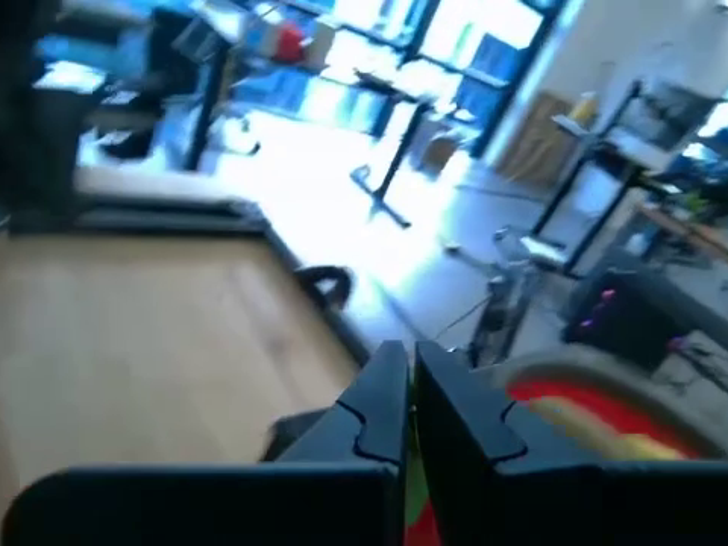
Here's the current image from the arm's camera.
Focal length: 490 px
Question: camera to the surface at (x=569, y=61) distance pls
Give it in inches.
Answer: 176.9

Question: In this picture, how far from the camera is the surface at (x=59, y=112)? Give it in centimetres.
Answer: 25.8

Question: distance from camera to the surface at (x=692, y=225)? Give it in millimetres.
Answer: 2444

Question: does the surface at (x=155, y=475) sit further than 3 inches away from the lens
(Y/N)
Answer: N

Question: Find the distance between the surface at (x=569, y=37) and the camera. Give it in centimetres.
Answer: 440.7

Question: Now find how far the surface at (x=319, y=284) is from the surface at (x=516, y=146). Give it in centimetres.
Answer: 479.6

